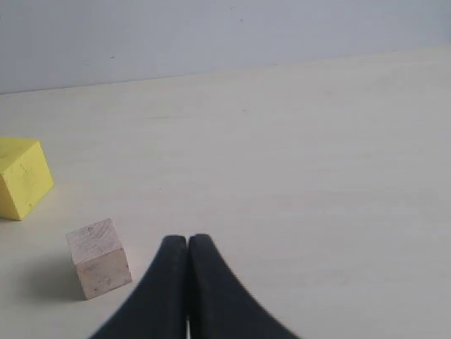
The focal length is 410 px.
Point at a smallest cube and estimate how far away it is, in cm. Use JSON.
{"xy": [98, 255], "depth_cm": 31.6}
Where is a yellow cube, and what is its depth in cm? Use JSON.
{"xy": [5, 179], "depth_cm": 39.4}
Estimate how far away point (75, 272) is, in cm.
35.9
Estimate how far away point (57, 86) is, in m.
0.705
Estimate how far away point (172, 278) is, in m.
0.091
